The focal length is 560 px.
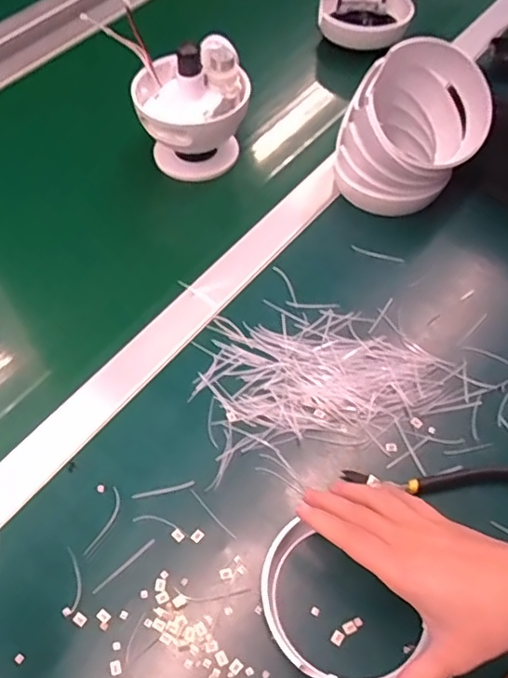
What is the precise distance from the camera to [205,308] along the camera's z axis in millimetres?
514

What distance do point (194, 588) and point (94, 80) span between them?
695mm

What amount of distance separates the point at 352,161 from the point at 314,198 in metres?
0.061

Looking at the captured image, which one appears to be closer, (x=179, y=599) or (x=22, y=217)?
(x=179, y=599)

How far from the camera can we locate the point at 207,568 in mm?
377

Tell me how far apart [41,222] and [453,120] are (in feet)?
2.079

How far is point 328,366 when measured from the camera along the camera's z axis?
480 millimetres

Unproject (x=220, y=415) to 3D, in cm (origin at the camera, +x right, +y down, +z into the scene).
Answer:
(-2.8, 6.3, 45.1)

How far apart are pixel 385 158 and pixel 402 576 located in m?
0.380

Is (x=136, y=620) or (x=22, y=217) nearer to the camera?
(x=136, y=620)

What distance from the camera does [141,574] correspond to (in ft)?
1.221

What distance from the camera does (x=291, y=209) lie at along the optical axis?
61.7cm

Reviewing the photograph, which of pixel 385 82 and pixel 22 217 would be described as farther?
pixel 22 217

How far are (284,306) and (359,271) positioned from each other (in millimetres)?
87

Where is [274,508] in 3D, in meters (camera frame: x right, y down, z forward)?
(0.015, 0.126, 0.406)

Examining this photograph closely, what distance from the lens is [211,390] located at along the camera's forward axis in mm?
465

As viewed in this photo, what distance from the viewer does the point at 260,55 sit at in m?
1.323

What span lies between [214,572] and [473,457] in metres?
0.217

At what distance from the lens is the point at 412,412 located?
0.460 metres

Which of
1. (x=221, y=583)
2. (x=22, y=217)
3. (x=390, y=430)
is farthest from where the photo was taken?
(x=22, y=217)

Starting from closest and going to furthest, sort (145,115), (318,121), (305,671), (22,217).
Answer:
1. (305,671)
2. (145,115)
3. (318,121)
4. (22,217)

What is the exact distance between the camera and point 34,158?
0.868 m

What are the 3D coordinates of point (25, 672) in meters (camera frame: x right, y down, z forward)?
(-0.146, 0.214, 0.330)
